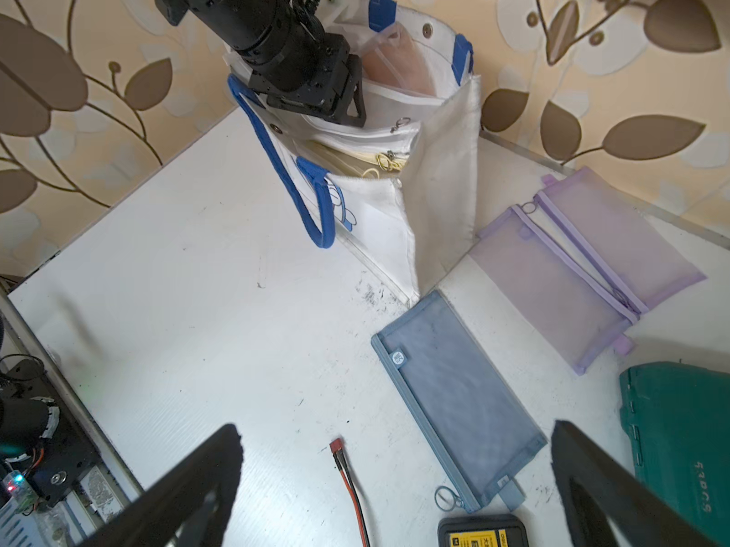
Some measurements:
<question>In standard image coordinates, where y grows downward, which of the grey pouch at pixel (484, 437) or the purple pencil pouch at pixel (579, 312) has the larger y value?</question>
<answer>the grey pouch</answer>
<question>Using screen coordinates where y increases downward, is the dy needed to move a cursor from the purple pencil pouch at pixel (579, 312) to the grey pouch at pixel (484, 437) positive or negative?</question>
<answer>positive</answer>
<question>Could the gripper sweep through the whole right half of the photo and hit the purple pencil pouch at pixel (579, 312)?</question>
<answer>yes</answer>
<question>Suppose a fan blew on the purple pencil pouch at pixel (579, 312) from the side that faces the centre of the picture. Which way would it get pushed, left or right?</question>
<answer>right</answer>
